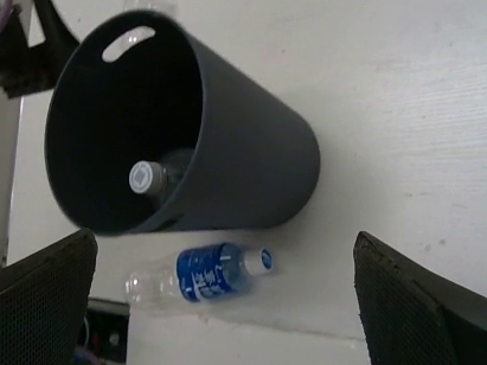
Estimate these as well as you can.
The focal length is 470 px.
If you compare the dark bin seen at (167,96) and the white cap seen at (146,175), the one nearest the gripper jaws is the white cap.
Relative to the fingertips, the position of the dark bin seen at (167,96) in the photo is higher.
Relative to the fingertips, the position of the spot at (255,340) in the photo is lower.
